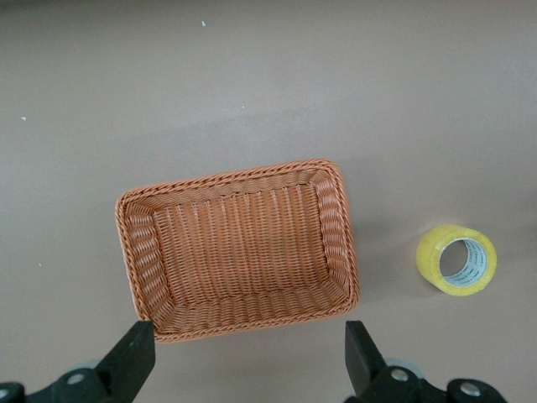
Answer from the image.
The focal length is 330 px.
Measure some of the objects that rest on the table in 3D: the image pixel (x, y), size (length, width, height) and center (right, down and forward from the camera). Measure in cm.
1. yellow tape roll: [480, 267]; [11.8, 10.6, 4.1]; [30.4, 9.3, 52.9] cm

